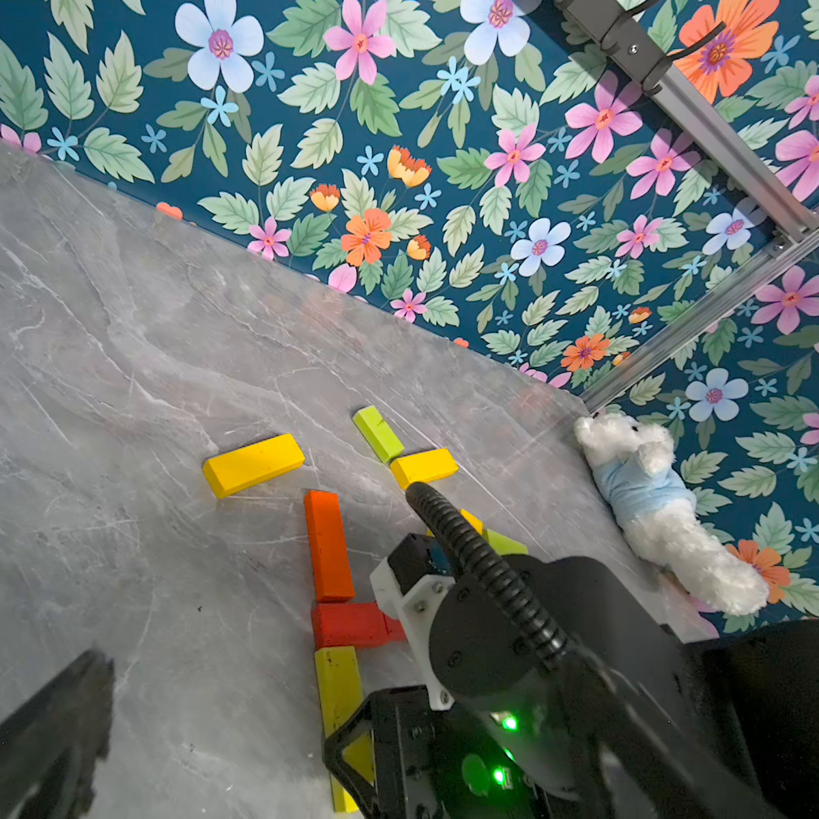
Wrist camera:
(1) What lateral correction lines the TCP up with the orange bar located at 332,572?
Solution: 10 mm left
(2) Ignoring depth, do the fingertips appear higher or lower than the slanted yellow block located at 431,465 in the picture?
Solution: lower
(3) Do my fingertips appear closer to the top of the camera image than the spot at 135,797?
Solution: yes
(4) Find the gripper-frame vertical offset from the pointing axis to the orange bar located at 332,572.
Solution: 189 mm down
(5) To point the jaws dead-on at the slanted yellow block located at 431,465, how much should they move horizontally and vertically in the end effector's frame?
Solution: 100 mm right, then 198 mm down
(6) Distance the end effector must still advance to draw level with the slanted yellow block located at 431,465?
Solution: 378 mm
